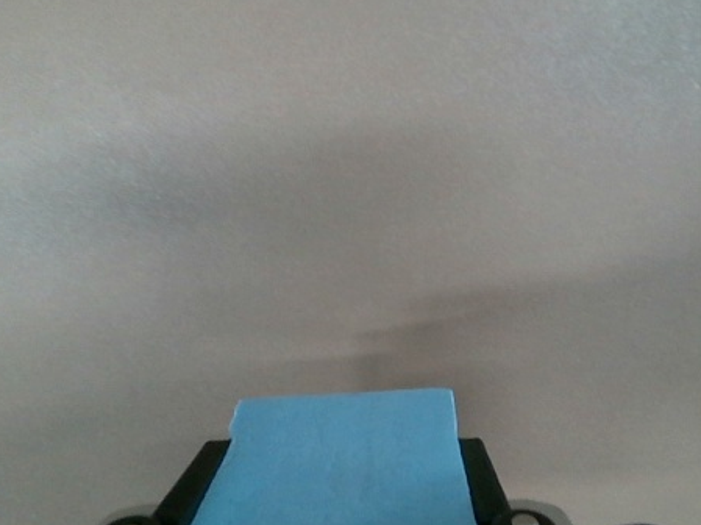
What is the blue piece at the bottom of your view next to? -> It is between black parts on its left and right.
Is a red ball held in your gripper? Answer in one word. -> No
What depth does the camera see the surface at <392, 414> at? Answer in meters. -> 0.156 meters.
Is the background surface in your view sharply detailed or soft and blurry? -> Soft and blurry
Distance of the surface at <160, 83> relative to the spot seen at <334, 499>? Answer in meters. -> 0.145 meters.
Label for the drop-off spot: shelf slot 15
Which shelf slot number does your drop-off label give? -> Slot 15
